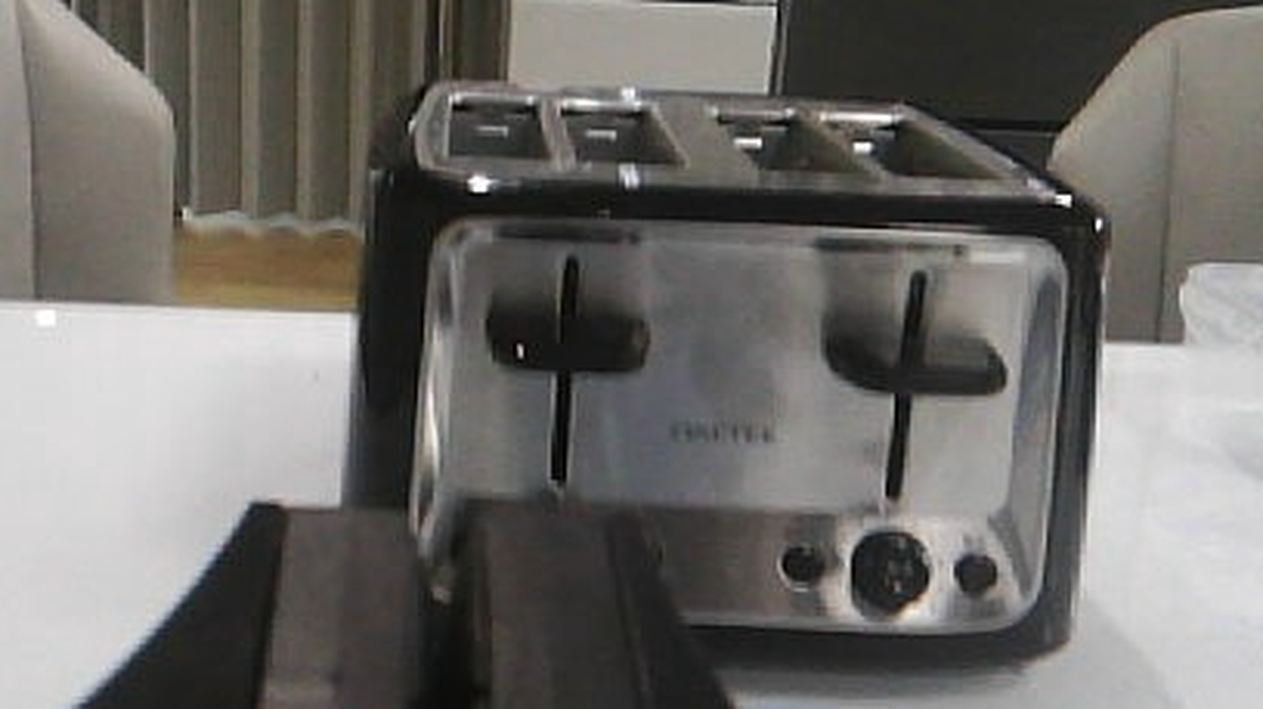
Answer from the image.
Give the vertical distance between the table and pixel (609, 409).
9.9 centimetres.
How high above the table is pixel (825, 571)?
4.7 centimetres.
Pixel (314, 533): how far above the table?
22.8 centimetres.
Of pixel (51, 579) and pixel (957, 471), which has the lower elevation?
Pixel (51, 579).
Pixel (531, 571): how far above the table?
22.8 centimetres.
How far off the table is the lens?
27.6 centimetres.
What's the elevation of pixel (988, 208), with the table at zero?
17.3 centimetres.
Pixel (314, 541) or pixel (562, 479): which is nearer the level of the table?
Pixel (562, 479).
